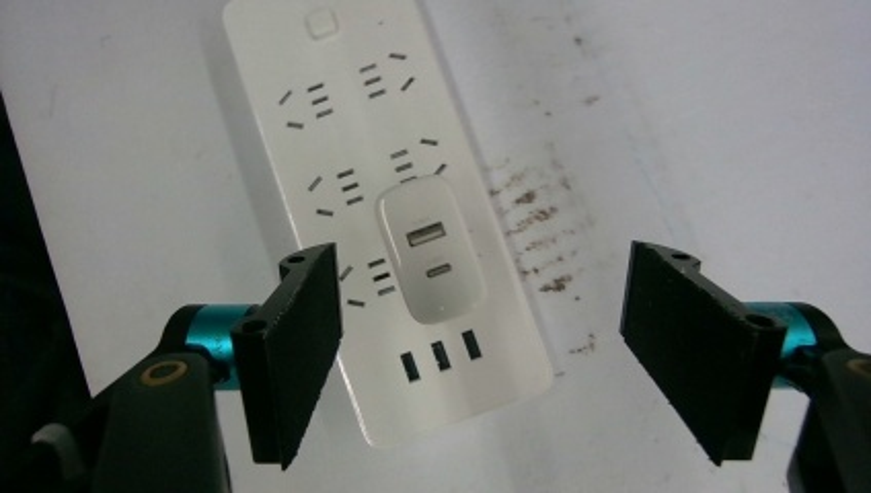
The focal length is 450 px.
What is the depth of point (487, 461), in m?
0.22
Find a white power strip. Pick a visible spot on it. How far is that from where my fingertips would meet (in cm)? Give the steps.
Where the fingertips would meet: pixel (470, 272), depth ≈ 11.2 cm
White power strip: pixel (442, 354), depth ≈ 19.1 cm
Forward = object depth − fingertip depth = 19.1 − 11.2 = 7.9 cm
Right of the fingertips ≈ -0.6 cm
Down from the fingertips ≈ 4.0 cm
Total distance = √(forward² + right² + down²) = √(7.9² + (-0.6)² + 4.0²) = 8.9 cm
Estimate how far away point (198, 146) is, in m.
0.23
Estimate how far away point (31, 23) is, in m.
0.24
